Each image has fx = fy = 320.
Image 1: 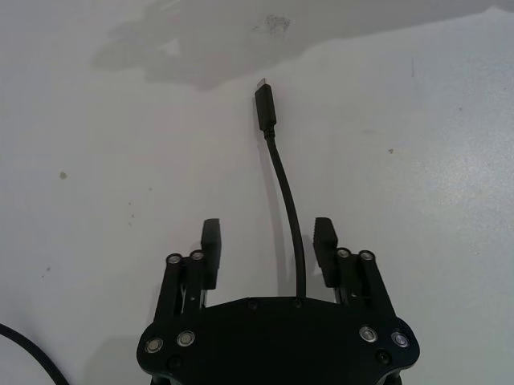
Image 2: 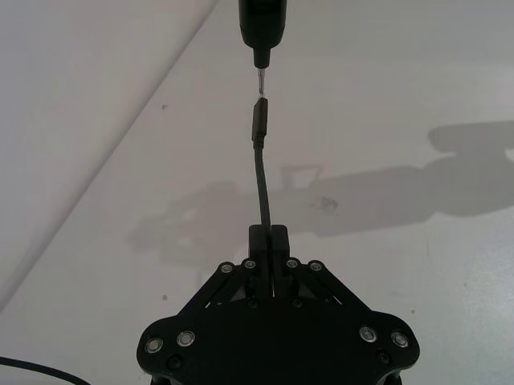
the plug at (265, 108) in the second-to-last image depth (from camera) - 194 millimetres.
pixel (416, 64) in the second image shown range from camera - 436 millimetres.
